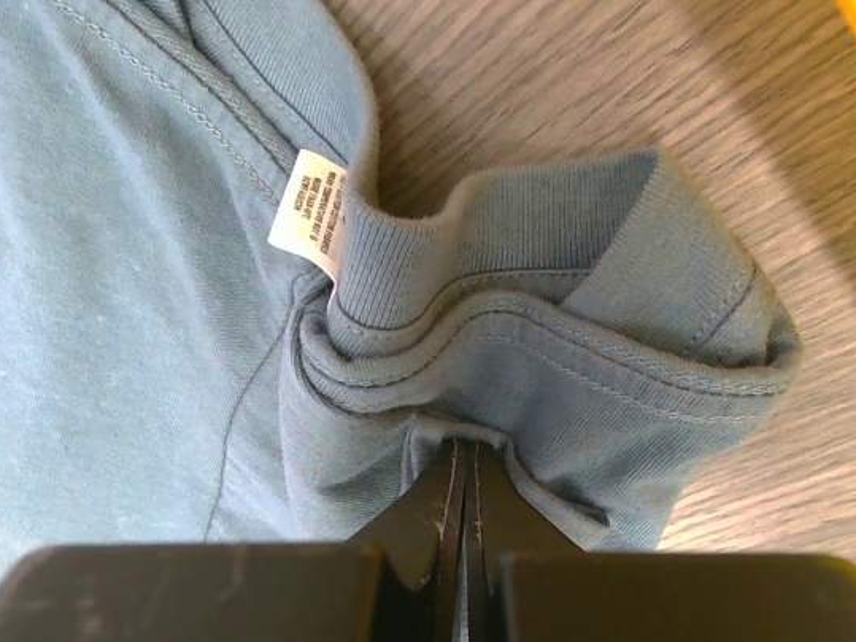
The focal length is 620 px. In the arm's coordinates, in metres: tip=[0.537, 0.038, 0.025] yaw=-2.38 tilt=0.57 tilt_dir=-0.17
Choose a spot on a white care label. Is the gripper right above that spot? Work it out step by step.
White care label: at (308, 204)
Where the gripper would land: (471, 448)
Offset right in the image ≈ -0.033 m
Offset up in the image ≈ 0.058 m
Image right, in the arm's axes = (cos(yaw), sin(yaw)) = (cos(-2.38), sin(-2.38)) = (-0.724, -0.690)
Image up, in the arm's axes = (-sin(yaw), cos(yaw)) = (0.690, -0.724)
Move = offset right · image right + offset up · image up = -0.033 · (-0.724, -0.690) + 0.058 · (0.690, -0.724) = (0.064, -0.019) m
Target = tip + move = (0.537, 0.038) + (0.064, -0.019) = (0.601, 0.019) m
Distance to move = √(0.064² + (-0.019)²) = 0.067 m
Lined up (within 0.02 m)? 0.067 ≥ 0.02, so no
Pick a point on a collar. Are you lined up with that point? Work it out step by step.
Collar: at (491, 235)
Where the gripper would land: (471, 448)
Offset right in the image ≈ 0.006 m
Offset up in the image ≈ 0.052 m
Image right, in the arm's axes = (cos(yaw), sin(yaw)) = (cos(-2.38), sin(-2.38)) = (-0.724, -0.690)
Image up, in the arm's axes = (-sin(yaw), cos(yaw)) = (0.690, -0.724)
Move = offset right · image right + offset up · image up = 0.006 · (-0.724, -0.690) + 0.052 · (0.690, -0.724) = (0.032, -0.042) m
Target = tip + move = (0.537, 0.038) + (0.032, -0.042) = (0.569, -0.004) m
Distance to move = √(0.032² + (-0.042)²) = 0.053 m
Lined up (within 0.02 m)? 0.053 ≥ 0.02, so no
